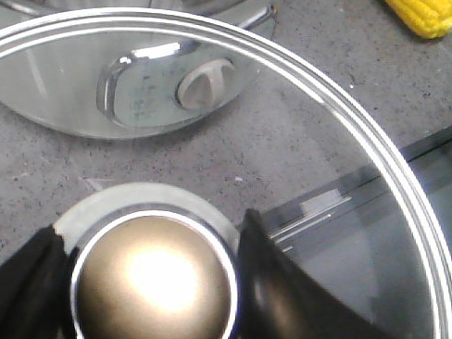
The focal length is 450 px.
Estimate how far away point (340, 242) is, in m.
0.33
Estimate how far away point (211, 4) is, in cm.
24.3
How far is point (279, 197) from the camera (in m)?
0.34
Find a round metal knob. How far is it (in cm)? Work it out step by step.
Location: (155, 295)
Edge pixels: (75, 307), (232, 287)
Apparent size = sqrt((232 - 75)^2 + (307 - 287)^2) = 158 px
Real size: about 3.7 cm
Distance = focal length * real size / apparent size = 450 * 3.7 / 158 = 10.5 cm
